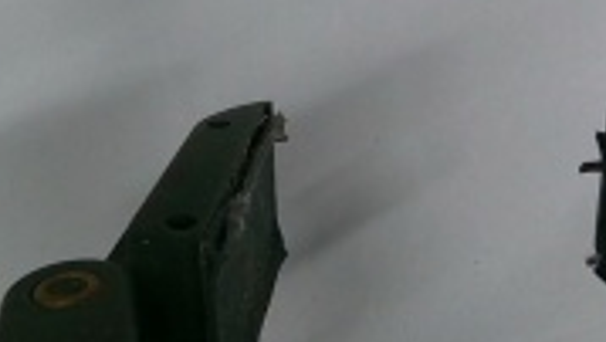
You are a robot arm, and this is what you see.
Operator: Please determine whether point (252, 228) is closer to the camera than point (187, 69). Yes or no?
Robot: yes
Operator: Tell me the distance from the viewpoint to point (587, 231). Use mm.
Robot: ~155 millimetres
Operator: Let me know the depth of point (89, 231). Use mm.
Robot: ~142 millimetres
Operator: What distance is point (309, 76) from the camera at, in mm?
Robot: ~147 millimetres
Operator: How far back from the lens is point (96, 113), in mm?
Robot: ~142 millimetres
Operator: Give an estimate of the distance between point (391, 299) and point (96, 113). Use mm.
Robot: ~68 millimetres
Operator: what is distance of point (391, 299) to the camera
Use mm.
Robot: ~150 millimetres
